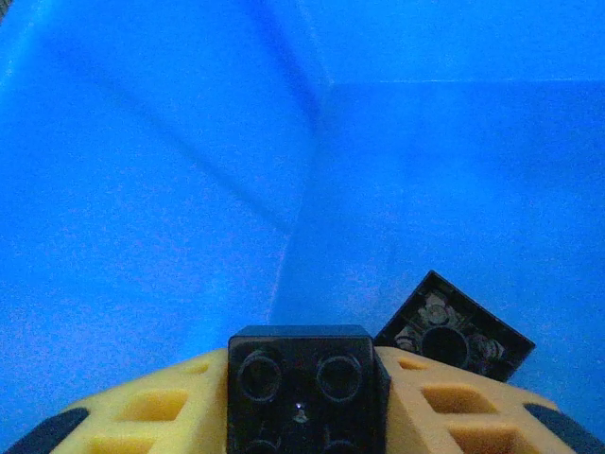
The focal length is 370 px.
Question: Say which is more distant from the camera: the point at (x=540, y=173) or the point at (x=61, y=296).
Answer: the point at (x=540, y=173)

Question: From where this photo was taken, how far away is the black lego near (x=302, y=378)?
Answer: approx. 7.8 cm

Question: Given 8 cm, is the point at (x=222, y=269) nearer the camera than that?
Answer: no

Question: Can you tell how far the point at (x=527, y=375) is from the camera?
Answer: approx. 11.2 cm

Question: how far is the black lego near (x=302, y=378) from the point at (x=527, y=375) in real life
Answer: approx. 7.8 cm

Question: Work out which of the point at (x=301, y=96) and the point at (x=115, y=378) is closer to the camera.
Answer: the point at (x=115, y=378)

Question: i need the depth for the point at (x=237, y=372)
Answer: approx. 7.8 cm

